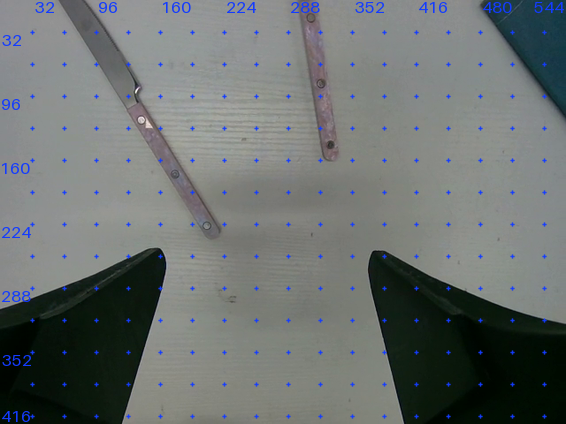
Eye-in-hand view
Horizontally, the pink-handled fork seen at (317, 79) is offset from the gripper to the right.
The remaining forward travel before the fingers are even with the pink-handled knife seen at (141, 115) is 13.8 cm.
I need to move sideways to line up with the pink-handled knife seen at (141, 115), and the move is 9.7 cm to the left.
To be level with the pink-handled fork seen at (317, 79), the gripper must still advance 16.2 cm.
